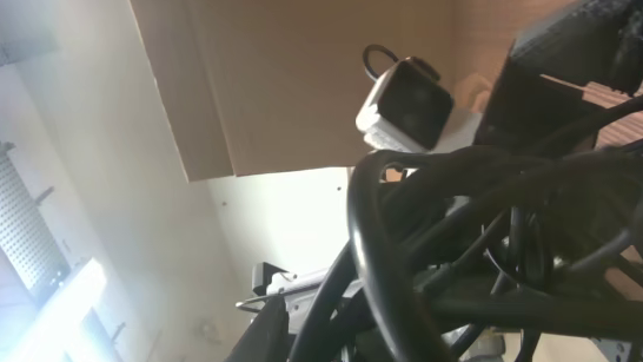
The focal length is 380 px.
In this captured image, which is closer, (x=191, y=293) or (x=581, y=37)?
(x=581, y=37)

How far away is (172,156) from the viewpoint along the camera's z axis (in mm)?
2572

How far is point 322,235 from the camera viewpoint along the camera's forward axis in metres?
2.888

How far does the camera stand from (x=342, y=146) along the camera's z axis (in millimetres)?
1020

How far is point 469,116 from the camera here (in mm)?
232

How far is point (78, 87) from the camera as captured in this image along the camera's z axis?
233.3 cm

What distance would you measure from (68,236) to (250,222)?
3.936 feet

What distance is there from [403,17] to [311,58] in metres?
0.228

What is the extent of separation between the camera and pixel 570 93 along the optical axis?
223 mm

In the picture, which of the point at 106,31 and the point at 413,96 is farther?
the point at 106,31

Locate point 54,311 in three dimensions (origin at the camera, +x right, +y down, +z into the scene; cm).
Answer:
(-146.1, 71.6, 205.7)

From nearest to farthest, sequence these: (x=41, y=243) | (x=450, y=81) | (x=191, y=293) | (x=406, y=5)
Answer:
1. (x=406, y=5)
2. (x=450, y=81)
3. (x=41, y=243)
4. (x=191, y=293)

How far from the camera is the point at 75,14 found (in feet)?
7.067

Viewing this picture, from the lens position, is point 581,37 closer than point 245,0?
Yes

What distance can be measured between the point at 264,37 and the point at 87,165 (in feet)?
7.304

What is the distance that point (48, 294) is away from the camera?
2138mm

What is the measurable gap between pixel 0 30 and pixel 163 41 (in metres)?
2.037

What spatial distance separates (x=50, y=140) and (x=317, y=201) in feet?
6.006

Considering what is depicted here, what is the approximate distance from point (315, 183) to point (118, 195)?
1397 mm

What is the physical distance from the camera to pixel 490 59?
2.296ft

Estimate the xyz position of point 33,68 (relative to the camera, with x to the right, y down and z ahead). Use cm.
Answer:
(-177.1, -68.8, 227.8)

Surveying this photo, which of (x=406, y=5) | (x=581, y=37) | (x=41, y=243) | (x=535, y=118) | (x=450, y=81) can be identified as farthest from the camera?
(x=41, y=243)

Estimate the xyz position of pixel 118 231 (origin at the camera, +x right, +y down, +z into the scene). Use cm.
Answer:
(-150.9, 37.6, 280.2)
